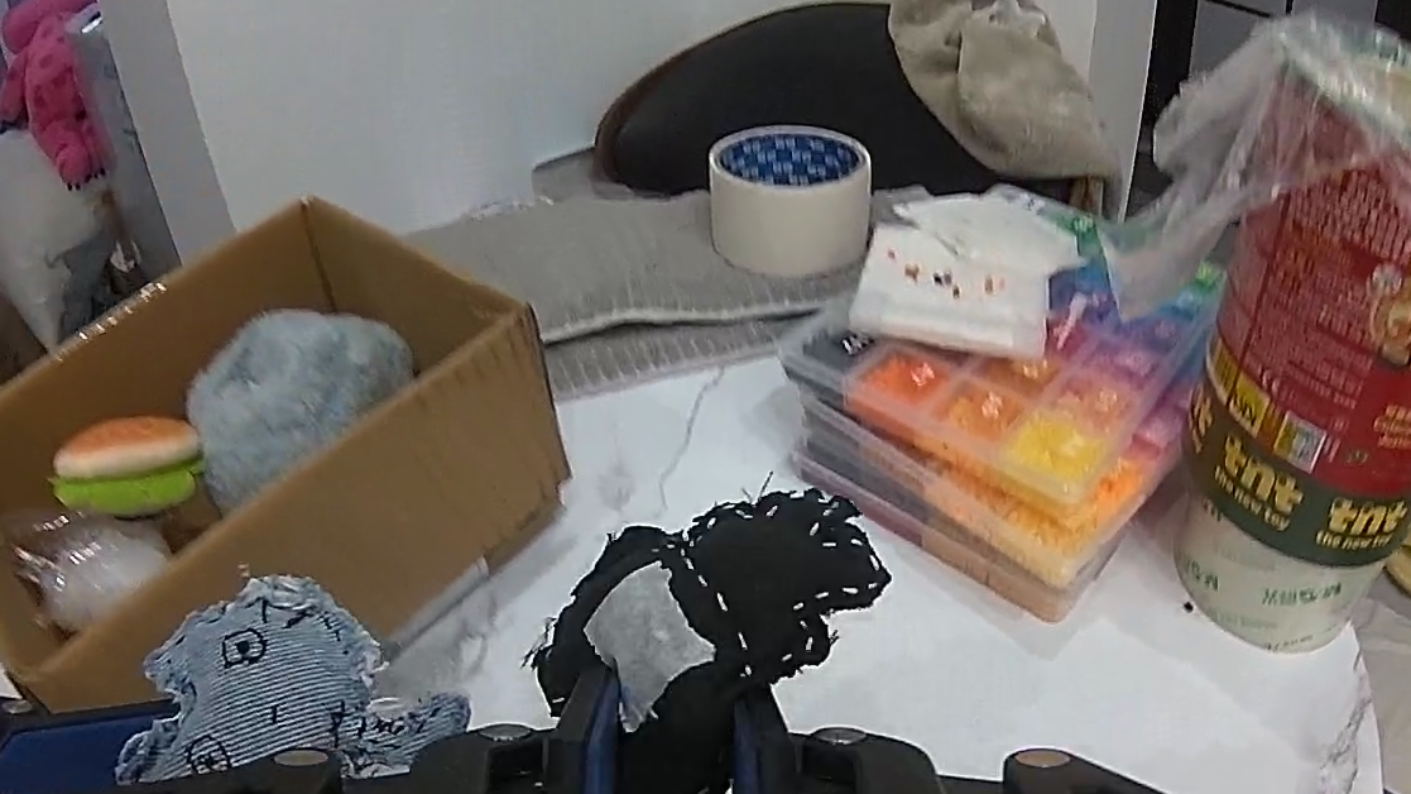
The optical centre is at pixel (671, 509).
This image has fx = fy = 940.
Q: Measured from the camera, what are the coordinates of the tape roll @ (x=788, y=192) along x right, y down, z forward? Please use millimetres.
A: (54, -134, 447)
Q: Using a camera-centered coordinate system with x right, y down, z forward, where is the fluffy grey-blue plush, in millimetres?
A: (-141, -31, 322)
